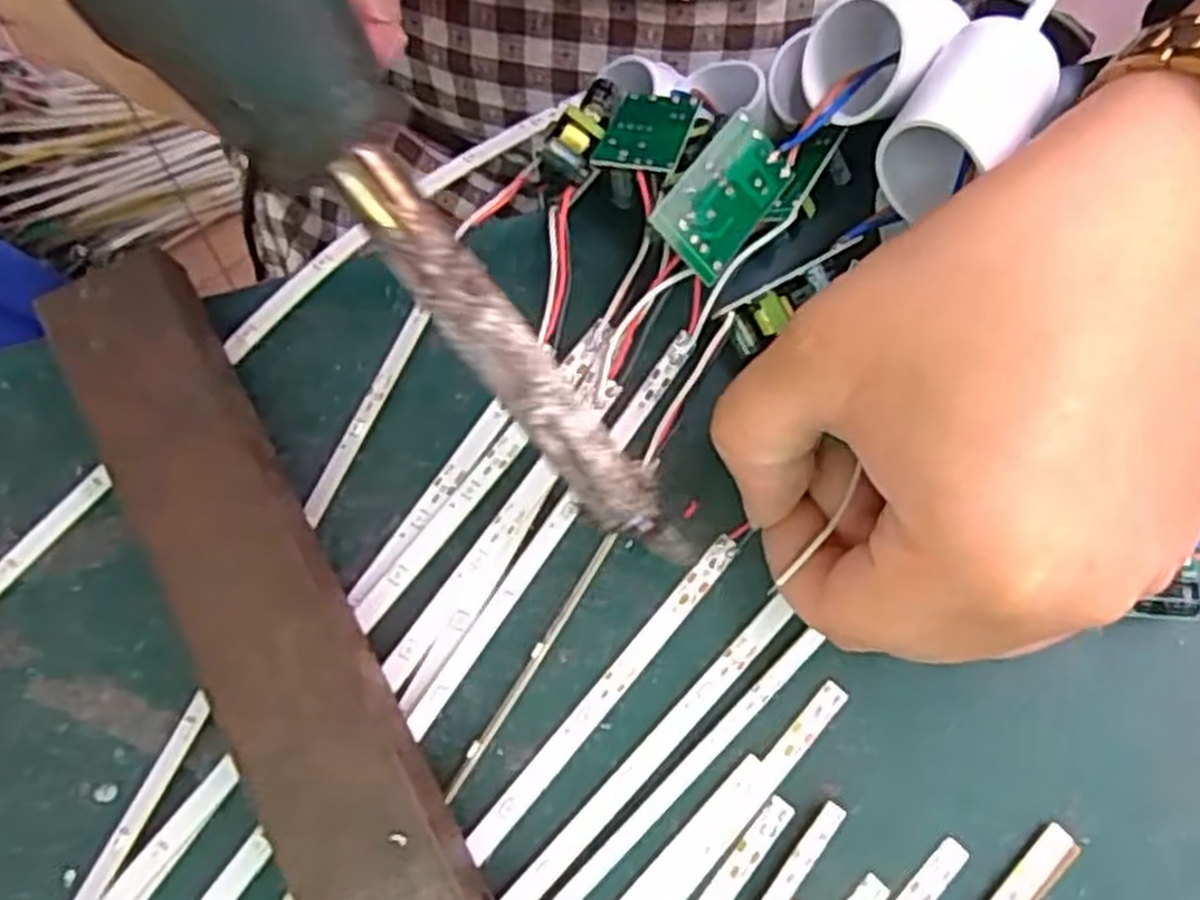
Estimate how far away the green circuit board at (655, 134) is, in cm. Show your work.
Edges: (604, 128), (704, 128)
Real span ≈ 2.5 cm
Apparent span = 704 - 604 = 100 px
Focal length ≈ 880 px
Distance from the camera = focal length * real span / apparent span = 880 * 2.5 / 100 = 22.0 cm
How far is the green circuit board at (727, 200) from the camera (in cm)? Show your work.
Edges: (771, 138), (675, 255)
Real span ≈ 3.5 cm
Apparent span = sqrt((771 - 675)^2 + (255 - 138)^2) = 151 px
Distance from the camera = focal length * real span / apparent span = 880 * 3.5 / 151 = 20.4 cm
